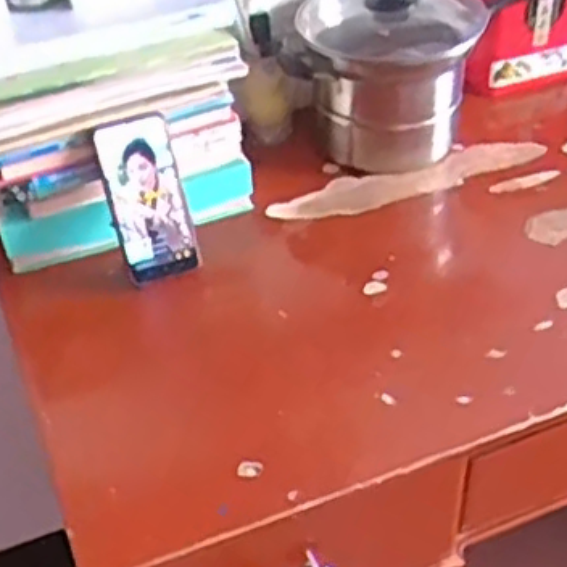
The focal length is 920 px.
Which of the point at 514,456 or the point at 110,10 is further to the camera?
the point at 110,10

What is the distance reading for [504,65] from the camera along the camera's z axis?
1.172 metres

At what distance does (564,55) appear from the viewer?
119.9 centimetres

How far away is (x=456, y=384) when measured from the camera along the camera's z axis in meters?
0.819

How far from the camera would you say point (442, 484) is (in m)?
0.869

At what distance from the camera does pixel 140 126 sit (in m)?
0.924

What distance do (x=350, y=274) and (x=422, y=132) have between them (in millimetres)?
184

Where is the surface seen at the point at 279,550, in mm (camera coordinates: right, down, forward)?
(-4, 245, 831)

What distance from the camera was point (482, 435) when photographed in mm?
798

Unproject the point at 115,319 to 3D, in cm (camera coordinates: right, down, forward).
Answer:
(-18.8, 4.1, 102.5)

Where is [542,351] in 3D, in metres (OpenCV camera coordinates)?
(0.237, 0.064, 0.843)

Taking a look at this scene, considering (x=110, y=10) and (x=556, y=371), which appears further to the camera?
(x=110, y=10)

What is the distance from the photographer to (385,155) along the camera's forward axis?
108.9 centimetres

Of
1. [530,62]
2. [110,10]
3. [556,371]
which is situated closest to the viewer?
[556,371]

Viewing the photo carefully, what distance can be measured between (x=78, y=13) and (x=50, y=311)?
0.315 metres

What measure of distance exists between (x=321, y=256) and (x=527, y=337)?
11.95 inches

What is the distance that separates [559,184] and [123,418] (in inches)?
22.69

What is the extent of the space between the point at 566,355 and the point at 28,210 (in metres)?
0.549

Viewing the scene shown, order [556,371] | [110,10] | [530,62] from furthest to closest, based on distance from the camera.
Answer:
[530,62]
[110,10]
[556,371]

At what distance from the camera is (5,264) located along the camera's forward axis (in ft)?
3.207

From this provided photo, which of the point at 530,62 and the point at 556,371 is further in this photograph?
the point at 530,62

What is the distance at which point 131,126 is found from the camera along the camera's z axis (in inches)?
36.21

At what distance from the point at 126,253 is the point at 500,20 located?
1.695 ft
